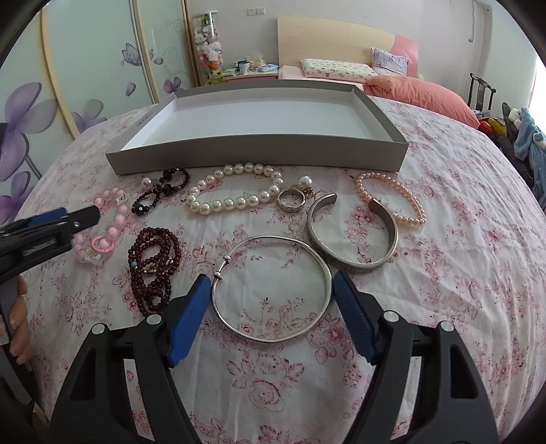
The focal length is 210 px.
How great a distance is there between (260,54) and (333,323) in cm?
228.4

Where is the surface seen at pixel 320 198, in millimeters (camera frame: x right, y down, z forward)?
(36, -17, 153)

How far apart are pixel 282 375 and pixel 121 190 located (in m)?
0.230

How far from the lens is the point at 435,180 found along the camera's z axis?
177mm

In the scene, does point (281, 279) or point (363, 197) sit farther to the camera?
point (363, 197)

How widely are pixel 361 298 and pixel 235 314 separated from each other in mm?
69

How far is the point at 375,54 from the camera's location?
4.428 ft

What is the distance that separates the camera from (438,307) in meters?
0.101

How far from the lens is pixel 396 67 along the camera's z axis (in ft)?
4.490

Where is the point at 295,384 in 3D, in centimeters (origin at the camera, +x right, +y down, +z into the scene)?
(1.2, 8.4, 8.6)

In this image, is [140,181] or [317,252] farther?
[140,181]

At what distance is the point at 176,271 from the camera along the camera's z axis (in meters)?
0.130

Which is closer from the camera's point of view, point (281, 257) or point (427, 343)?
point (427, 343)

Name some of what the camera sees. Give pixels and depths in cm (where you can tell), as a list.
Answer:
- dark red bead strand [154, 270]
- thin silver bangle [271, 287]
- shallow grey box [259, 154]: 18.0 cm
- floral-covered tabletop [444, 290]: 10.6 cm

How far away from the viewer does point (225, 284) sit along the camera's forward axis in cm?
12.4

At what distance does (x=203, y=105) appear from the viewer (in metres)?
0.311

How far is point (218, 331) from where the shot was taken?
106mm

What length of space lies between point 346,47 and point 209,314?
229.8 cm
